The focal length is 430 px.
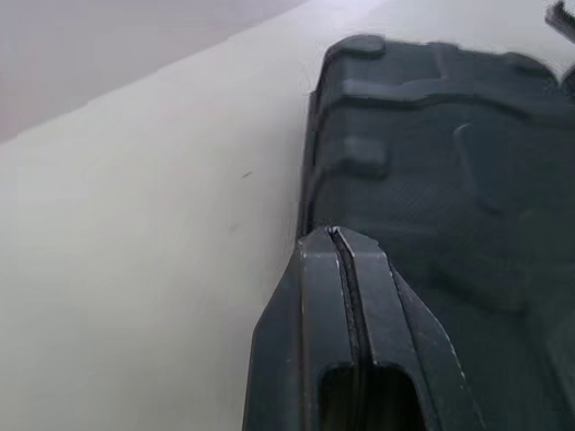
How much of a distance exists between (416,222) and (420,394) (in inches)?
3.63

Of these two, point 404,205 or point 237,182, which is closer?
point 404,205

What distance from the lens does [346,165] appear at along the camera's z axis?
0.163 meters

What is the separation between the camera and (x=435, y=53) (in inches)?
9.31

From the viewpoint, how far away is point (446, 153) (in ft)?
0.561

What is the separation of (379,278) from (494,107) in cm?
16.4

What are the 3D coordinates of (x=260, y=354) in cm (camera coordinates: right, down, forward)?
(-0.4, 2.0, 6.1)

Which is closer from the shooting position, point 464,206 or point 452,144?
point 464,206

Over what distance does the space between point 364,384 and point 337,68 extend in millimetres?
193

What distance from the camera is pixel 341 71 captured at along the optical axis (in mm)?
218

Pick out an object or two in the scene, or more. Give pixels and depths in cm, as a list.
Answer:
- black tool case [474,207]: 14.8 cm

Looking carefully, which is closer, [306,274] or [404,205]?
[306,274]

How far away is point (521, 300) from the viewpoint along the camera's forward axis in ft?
0.397

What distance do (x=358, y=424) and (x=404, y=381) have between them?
0.010 metres

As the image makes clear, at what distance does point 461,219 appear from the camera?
0.471 ft

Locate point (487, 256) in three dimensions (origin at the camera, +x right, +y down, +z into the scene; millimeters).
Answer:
(62, 13, 132)

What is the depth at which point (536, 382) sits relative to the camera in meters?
0.106

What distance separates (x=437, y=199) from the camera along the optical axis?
15.0cm
